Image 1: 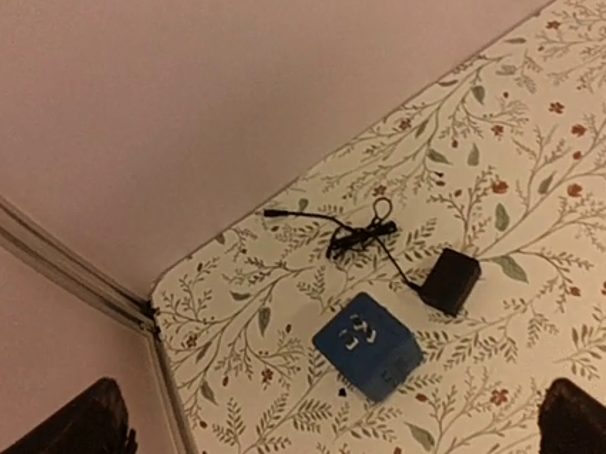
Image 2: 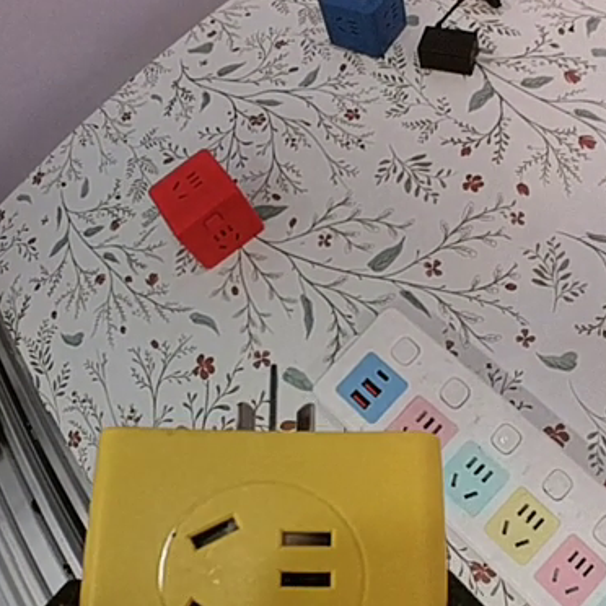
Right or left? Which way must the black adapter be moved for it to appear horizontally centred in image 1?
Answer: left
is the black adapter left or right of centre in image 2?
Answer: right
